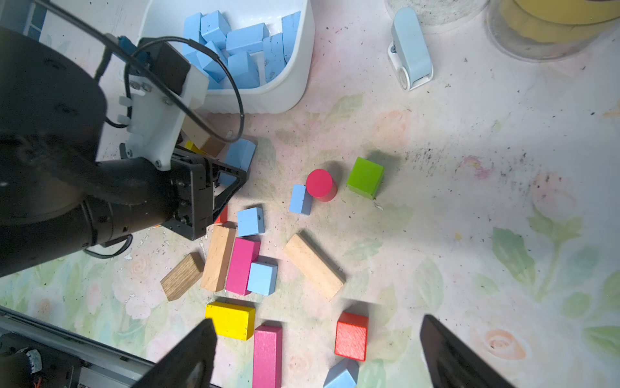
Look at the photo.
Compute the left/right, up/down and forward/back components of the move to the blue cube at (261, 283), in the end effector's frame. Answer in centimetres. In the end effector's own frame, reaching the blue cube at (261, 283) takes a move of 6.1 cm to the left, 10.4 cm down and 12.2 cm forward.
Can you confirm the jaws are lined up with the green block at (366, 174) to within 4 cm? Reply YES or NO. NO
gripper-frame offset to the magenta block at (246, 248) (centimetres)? Shift 8.2 cm to the left, 7.8 cm down and 14.8 cm forward.
